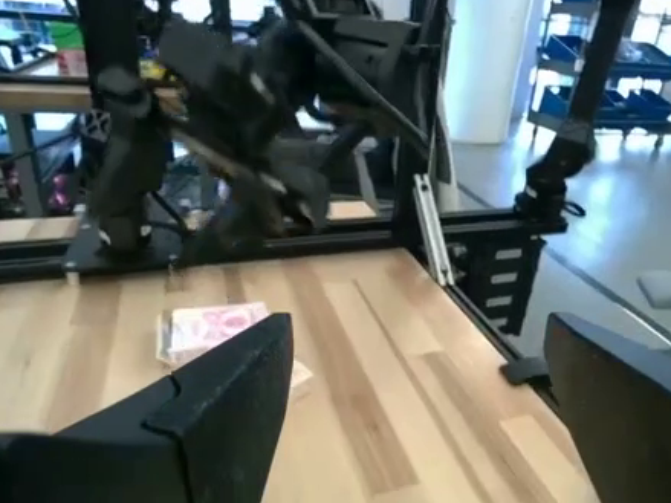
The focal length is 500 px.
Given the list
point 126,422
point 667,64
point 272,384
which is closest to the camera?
point 126,422

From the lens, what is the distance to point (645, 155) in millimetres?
4776

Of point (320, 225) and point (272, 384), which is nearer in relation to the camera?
point (272, 384)

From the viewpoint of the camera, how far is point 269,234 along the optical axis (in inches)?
13.66

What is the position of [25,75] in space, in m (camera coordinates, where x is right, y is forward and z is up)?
(-1.054, 1.781, 0.600)

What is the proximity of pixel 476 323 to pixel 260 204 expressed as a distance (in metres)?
0.317

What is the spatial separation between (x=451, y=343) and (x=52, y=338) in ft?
1.279

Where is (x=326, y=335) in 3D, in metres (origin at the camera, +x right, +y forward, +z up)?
(-0.008, 0.510, -0.086)

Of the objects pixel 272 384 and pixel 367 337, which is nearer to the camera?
pixel 272 384

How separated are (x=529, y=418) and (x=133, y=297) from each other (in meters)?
0.427

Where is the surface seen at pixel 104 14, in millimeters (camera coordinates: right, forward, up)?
(-217, 487, 224)

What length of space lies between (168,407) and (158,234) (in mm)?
614

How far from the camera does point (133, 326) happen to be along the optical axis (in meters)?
0.518

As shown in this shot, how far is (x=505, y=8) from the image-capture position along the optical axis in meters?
4.026

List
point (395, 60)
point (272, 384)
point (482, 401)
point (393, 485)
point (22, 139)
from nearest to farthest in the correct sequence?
point (272, 384) → point (395, 60) → point (393, 485) → point (482, 401) → point (22, 139)

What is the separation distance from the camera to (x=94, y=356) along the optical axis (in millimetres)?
473

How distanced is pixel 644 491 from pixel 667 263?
313.3cm

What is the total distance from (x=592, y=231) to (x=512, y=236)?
2.625 metres

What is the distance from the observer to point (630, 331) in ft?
6.660

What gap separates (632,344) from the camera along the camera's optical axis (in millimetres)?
82

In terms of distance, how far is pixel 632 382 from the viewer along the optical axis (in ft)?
0.238

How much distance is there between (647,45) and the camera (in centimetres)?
438.7
